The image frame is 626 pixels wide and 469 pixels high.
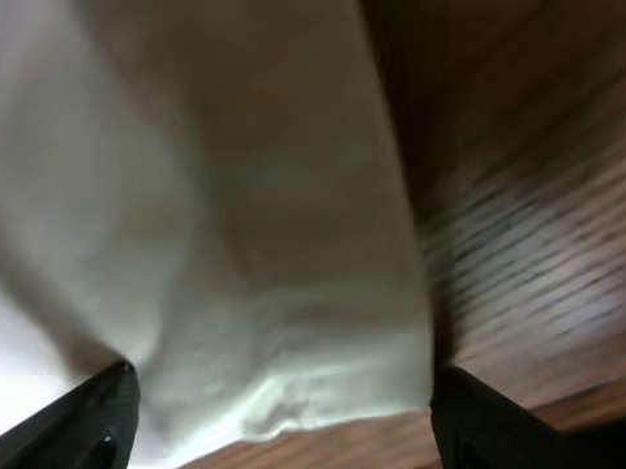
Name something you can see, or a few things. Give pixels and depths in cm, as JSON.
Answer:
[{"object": "hem", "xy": [351, 399], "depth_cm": 10.2}]

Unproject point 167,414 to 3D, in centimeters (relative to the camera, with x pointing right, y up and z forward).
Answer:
(-3.6, -4.5, 10.3)

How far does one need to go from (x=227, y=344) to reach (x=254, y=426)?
30mm

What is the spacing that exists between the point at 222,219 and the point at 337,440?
3.17 inches

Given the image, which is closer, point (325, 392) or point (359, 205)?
point (359, 205)

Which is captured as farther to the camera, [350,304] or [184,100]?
[350,304]

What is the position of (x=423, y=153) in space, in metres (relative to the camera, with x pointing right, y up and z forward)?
(0.017, 0.013, 0.067)

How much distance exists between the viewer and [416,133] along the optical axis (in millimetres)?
64

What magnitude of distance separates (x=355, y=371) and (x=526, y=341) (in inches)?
1.48

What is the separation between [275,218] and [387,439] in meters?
0.081

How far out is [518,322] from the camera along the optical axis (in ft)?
0.296

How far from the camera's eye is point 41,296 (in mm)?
85

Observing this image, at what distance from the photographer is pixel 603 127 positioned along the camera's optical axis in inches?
2.48

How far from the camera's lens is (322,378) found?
98 millimetres

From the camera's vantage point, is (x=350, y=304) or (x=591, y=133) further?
(x=350, y=304)

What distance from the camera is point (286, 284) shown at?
0.085 meters

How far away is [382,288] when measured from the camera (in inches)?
3.35

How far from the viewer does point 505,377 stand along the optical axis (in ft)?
0.338
